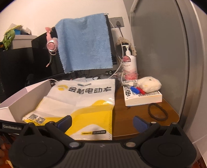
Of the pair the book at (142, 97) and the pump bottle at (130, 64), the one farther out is the pump bottle.
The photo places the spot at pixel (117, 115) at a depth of 267 mm.
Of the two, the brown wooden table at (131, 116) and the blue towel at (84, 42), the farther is the blue towel.
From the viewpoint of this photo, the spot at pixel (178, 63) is 184 mm away.
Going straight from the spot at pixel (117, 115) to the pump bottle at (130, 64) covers 295 mm.
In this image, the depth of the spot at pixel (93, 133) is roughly 204 mm.
